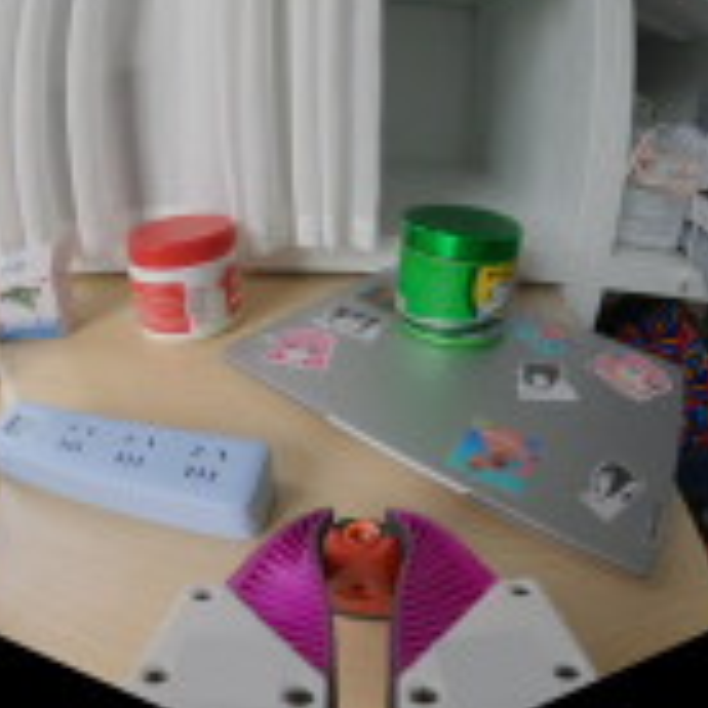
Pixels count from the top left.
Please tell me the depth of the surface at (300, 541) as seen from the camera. 11.6 centimeters.
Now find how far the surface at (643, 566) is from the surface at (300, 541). 17.0 centimeters.
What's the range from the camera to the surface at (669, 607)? 15.0 centimeters.
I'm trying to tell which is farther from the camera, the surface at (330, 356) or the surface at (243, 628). The surface at (330, 356).
